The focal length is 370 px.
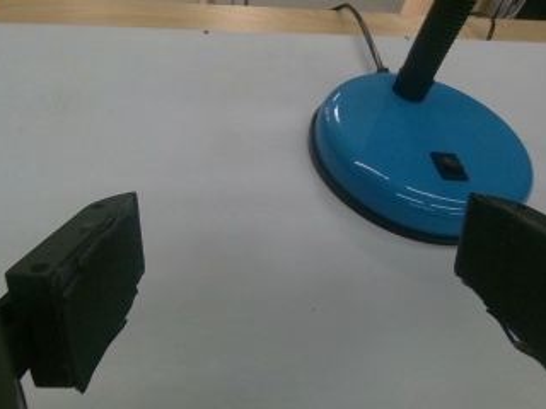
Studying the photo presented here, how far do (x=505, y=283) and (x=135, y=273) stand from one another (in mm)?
86

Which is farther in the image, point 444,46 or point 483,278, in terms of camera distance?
point 444,46

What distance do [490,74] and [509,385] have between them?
29.6 cm

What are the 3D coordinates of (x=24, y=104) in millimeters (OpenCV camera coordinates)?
(-159, -64, 229)

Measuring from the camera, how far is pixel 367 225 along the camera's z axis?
0.685 ft

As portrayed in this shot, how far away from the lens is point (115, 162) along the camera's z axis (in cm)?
21.0

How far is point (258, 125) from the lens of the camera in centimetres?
25.0

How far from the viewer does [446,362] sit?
16.6 cm

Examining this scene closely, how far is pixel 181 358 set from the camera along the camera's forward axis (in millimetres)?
149

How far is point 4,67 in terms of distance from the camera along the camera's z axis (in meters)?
0.25

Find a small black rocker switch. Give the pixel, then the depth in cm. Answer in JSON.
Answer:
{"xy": [447, 166], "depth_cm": 21.1}

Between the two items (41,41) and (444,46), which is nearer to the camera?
(444,46)

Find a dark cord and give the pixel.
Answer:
(367, 34)

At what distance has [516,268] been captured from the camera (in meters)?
0.08

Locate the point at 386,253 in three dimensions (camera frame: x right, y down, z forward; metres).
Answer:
(0.060, 0.026, 0.199)

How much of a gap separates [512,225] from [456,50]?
0.36 metres

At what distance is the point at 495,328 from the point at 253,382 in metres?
0.12

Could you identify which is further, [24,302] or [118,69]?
[118,69]

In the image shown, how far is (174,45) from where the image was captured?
0.30 metres
